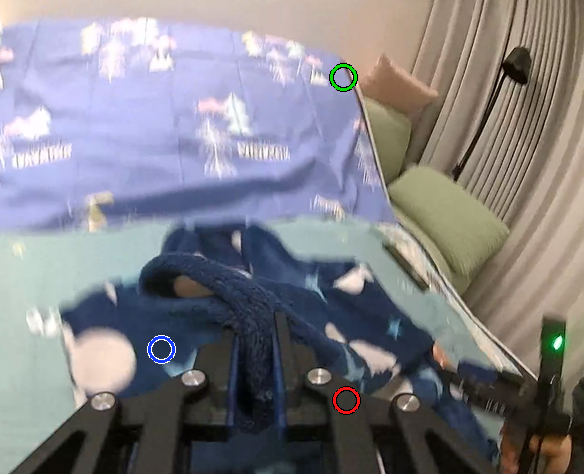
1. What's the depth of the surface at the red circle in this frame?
around 2.7 inches
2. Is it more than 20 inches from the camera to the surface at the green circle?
yes
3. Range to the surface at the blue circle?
around 8.8 inches
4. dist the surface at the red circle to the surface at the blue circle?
around 8.2 inches
